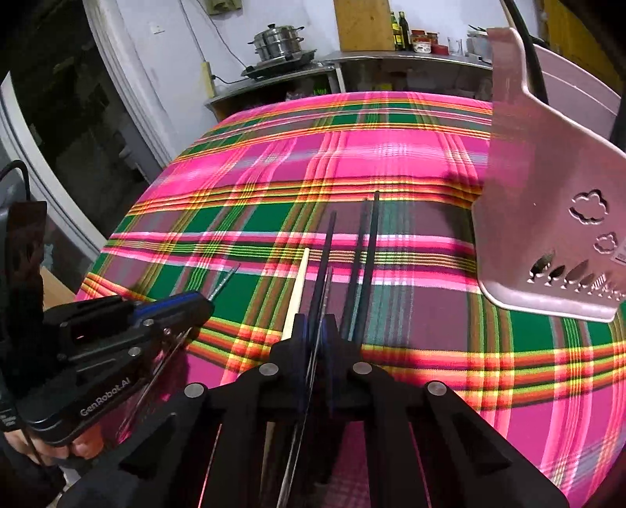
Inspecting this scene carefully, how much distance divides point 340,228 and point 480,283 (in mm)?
104

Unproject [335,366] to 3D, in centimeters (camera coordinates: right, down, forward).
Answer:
(0.9, 3.7, 8.1)

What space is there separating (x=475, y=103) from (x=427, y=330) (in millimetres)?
455

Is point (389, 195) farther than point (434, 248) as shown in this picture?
Yes

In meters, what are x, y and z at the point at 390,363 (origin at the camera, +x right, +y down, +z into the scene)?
(0.040, 0.051, 0.110)

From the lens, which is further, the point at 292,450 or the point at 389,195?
the point at 389,195

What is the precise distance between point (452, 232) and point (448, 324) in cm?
6.7

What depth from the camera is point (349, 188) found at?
19.8 cm

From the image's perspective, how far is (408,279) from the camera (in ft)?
0.442

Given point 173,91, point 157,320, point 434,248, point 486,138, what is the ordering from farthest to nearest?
point 173,91
point 486,138
point 434,248
point 157,320

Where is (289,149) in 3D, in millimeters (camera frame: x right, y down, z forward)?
(-27, -140, 273)

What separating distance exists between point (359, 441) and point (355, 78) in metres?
1.469

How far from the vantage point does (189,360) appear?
13.8cm

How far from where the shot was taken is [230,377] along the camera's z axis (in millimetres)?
126

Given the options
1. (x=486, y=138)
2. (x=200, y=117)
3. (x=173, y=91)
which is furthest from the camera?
(x=200, y=117)

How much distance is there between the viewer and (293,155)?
10.27 inches

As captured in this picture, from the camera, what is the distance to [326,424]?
0.099 metres

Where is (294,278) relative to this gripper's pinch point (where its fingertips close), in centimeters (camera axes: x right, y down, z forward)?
(-1.3, -2.6, 2.8)

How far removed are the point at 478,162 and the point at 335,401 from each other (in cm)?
24.5

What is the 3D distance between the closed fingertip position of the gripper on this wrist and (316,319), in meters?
0.006

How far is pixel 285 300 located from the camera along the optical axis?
149 millimetres

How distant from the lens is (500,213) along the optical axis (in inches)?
4.03

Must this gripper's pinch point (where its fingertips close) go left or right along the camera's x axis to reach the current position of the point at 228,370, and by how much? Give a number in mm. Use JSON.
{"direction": "left", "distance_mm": 51}

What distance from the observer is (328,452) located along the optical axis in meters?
0.089

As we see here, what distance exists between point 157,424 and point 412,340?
0.386 ft

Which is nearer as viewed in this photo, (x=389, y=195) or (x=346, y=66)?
(x=389, y=195)

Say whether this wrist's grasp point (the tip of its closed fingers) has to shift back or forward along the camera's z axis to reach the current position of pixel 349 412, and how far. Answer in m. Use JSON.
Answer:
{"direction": "back", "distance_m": 0.064}
